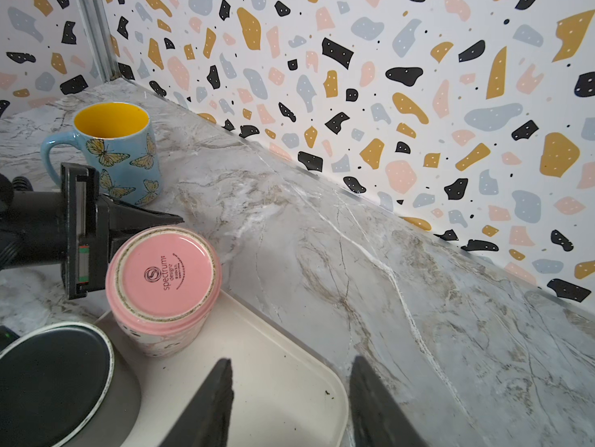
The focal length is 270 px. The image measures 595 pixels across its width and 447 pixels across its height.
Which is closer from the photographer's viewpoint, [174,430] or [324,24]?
[174,430]

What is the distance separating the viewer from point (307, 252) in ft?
1.377

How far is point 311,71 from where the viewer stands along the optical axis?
0.460 meters

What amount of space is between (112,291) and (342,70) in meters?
0.422

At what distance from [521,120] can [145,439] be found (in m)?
0.560

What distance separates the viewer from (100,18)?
0.562 m

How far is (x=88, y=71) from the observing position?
0.611 m

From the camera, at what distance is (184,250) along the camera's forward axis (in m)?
0.239

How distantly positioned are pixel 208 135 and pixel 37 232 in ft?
1.290

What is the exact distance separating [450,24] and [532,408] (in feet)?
1.512

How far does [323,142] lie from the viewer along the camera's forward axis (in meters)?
0.528

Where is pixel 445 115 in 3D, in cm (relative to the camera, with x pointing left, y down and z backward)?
(-22.3, -15.3, -41.3)

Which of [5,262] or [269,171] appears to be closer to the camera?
[5,262]

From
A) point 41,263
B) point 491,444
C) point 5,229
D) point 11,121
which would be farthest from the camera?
point 11,121

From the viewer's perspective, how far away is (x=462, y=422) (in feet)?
1.041

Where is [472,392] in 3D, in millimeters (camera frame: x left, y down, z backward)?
(-211, 192, -341)

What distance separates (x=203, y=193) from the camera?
17.68 inches

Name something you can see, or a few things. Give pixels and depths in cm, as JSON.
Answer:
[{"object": "pink mug", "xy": [165, 286], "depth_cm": 21.9}, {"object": "blue butterfly mug", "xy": [120, 155], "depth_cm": 33.1}, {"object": "black mug", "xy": [39, 391], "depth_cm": 18.0}, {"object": "cream tray", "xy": [288, 399], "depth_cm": 29.1}, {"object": "counter", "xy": [372, 269], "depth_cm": 42.4}]
